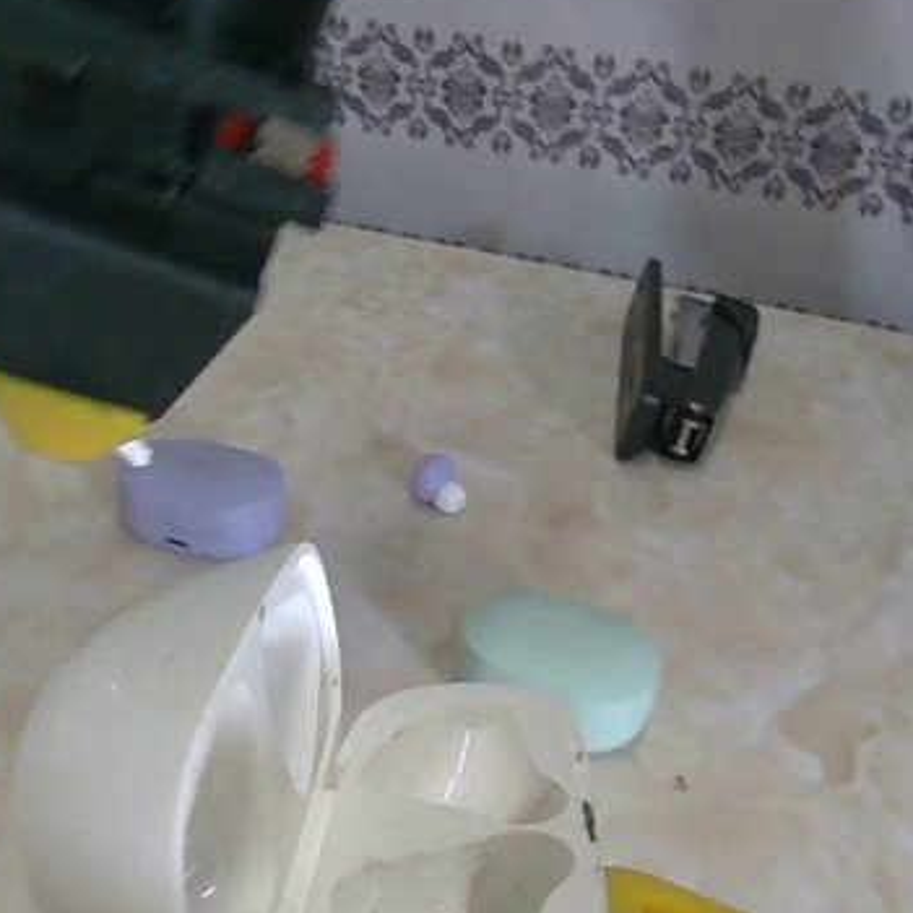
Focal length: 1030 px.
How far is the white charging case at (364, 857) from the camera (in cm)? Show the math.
Physical span ≈ 3.7 cm
Edges: (22, 857), (596, 857)
Span in the image = 596 − 22 = 574 px
Depth = focal length × physical span ÷ span in the image = 1030 × 3.7 ÷ 574 = 6.6 cm
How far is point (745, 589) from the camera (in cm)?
36.3
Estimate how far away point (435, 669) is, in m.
0.316
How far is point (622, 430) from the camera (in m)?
0.431
